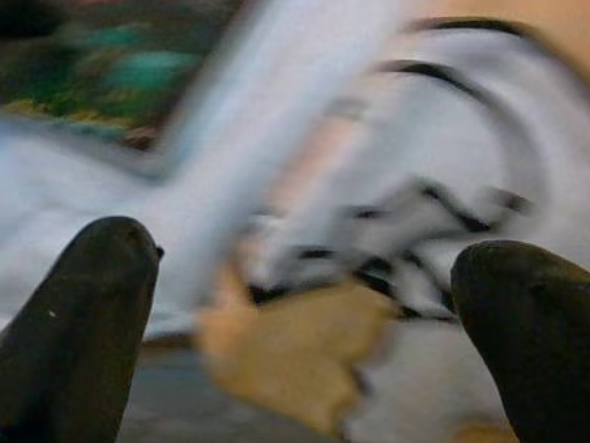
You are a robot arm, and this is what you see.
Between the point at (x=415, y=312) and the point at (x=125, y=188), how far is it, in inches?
5.8 in
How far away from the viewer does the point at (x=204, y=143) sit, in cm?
Looks like 25.6 cm.
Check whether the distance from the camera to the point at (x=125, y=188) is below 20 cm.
Nope
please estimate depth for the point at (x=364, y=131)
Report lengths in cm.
About 23.7 cm.
